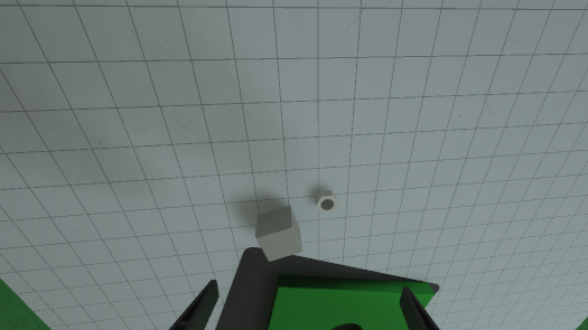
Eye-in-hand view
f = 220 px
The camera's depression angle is 66 deg.
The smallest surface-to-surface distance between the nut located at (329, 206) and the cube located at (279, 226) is 1.9 centimeters.
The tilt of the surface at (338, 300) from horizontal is 0 deg.
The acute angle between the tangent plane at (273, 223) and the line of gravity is 0 deg.
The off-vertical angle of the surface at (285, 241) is 90 deg.
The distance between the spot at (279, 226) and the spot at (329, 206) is 4.5 centimeters.
